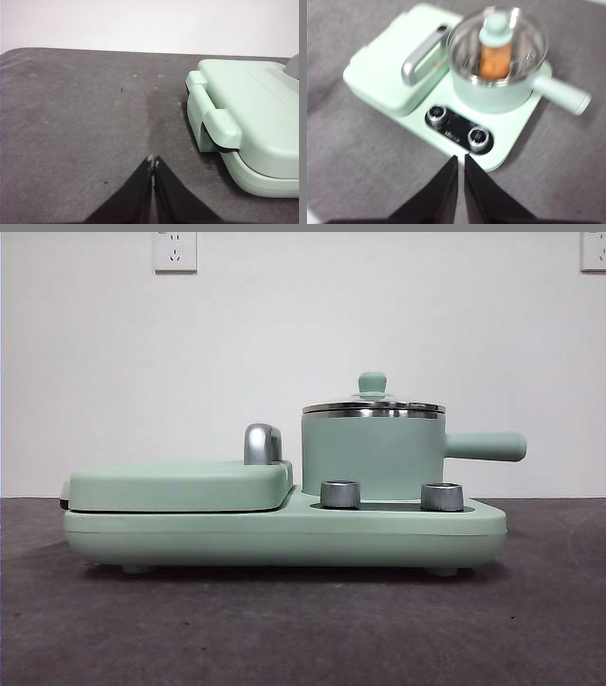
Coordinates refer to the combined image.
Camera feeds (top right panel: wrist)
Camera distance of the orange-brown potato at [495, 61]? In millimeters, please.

330 millimeters

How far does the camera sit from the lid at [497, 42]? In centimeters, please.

31 centimeters

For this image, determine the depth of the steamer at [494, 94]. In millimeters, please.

320 millimeters

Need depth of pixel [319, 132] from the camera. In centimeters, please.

46 centimeters

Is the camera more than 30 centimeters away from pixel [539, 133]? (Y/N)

Y

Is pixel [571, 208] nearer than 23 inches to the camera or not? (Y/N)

Y

